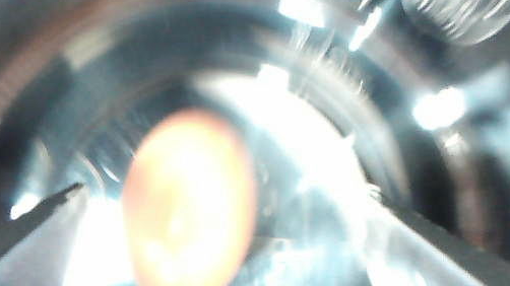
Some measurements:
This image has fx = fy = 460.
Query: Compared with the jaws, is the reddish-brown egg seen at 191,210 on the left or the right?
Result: Hmm, left.
